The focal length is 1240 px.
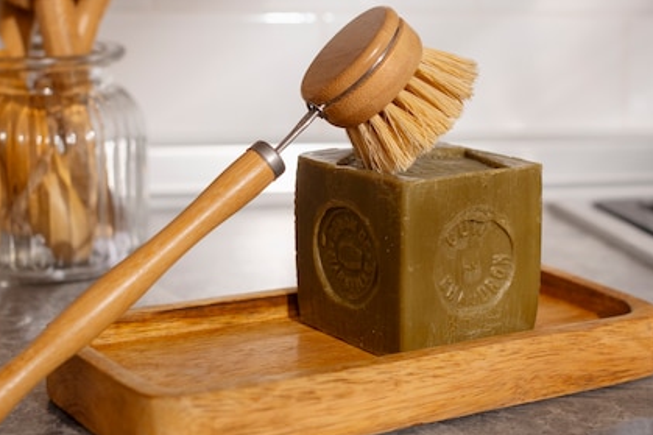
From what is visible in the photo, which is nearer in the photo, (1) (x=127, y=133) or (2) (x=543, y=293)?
(2) (x=543, y=293)

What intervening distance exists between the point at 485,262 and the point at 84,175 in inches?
13.4

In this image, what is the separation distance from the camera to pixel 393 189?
60 centimetres

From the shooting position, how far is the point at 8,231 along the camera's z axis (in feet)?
2.81

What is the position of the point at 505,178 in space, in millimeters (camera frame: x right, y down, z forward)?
(92, -20, 630)

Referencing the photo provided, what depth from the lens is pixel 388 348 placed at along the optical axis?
62cm

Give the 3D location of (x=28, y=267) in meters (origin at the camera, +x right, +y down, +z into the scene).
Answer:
(-0.20, 0.03, 0.86)

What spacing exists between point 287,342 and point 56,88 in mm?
303

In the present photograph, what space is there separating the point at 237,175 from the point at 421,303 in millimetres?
111

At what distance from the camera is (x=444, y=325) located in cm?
62

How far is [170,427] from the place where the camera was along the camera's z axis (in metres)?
0.54

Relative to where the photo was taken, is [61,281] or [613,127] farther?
[613,127]

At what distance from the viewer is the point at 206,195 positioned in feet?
1.94

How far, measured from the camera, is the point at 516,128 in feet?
3.87

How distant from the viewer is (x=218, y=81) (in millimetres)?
1100

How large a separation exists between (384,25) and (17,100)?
34 centimetres

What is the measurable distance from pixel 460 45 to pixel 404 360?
0.60 meters

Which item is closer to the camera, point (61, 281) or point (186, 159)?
point (61, 281)

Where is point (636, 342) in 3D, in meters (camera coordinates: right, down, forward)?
(0.17, 0.07, 0.67)

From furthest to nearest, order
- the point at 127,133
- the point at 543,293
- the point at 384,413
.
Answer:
1. the point at 127,133
2. the point at 543,293
3. the point at 384,413

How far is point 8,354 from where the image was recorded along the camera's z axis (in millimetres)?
722

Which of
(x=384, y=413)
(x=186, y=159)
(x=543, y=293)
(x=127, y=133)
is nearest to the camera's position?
(x=384, y=413)

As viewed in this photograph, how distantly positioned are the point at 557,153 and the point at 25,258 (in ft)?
1.72
